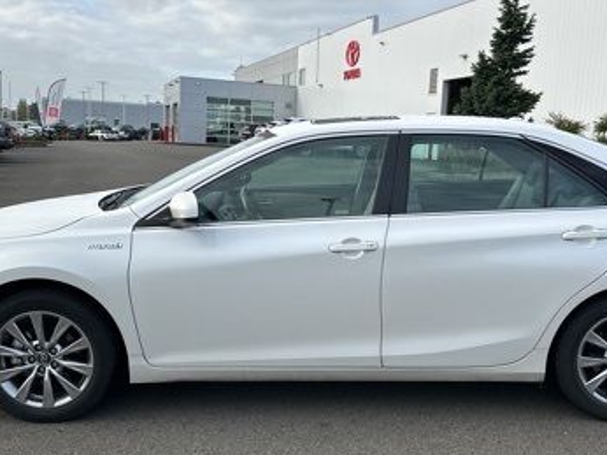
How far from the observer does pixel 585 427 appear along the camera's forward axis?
4247 mm

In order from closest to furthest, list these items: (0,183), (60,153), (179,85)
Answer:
(0,183)
(60,153)
(179,85)

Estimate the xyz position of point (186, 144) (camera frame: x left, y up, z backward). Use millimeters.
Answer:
(9801, 6898, -69397)

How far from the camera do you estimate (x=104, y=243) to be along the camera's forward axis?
4.20 meters

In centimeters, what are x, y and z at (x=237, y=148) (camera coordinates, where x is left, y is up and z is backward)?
(37, 44, -461)

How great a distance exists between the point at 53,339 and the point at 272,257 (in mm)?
1231

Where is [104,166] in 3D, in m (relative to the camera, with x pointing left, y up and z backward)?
(6.90, 2.11, -28.64)

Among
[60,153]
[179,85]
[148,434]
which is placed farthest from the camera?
[179,85]

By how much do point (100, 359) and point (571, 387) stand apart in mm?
2510

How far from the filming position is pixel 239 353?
4.21 metres

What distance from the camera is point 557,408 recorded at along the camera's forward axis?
4.54 metres

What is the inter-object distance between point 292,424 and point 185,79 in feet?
223

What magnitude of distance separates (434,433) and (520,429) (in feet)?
1.54

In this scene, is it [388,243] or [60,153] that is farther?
[60,153]

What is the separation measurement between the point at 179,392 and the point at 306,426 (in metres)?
0.90

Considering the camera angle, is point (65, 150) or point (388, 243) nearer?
point (388, 243)

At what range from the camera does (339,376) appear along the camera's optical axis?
14.1ft

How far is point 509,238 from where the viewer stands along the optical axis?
4204 millimetres

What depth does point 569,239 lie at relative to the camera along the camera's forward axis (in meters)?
4.20

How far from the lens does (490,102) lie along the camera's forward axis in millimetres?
25294

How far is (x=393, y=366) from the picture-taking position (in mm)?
4235

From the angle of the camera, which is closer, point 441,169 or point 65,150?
point 441,169

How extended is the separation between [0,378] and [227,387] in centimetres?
129
